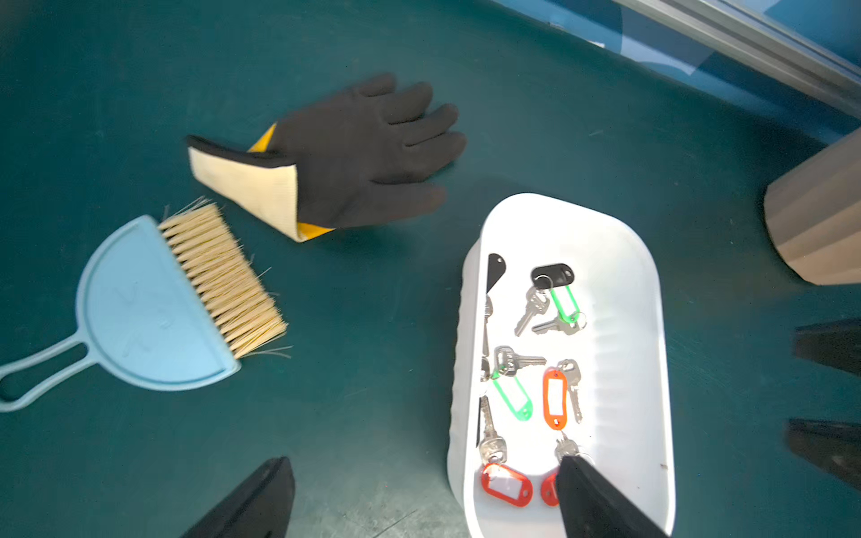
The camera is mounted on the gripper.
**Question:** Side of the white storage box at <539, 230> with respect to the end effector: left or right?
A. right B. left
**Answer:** A. right

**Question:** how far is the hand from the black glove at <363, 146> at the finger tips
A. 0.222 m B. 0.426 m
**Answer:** A. 0.222 m

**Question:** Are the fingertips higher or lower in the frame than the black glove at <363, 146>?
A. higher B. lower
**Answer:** B. lower

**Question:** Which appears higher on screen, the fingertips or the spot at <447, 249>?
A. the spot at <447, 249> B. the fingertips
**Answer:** A. the spot at <447, 249>

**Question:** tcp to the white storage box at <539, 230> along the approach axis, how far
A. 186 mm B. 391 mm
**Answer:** A. 186 mm

